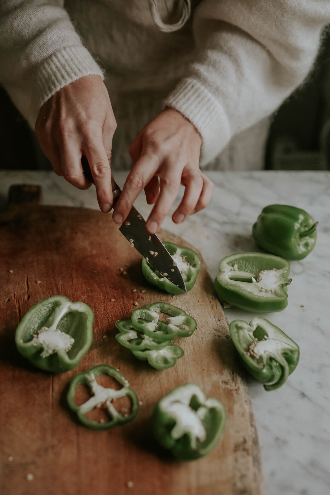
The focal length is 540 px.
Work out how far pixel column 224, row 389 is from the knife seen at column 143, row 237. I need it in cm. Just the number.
17.0
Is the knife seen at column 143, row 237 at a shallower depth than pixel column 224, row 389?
No
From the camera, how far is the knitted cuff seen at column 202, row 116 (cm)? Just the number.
59.4
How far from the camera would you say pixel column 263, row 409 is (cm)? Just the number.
47.4
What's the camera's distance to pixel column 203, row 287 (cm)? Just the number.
56.7
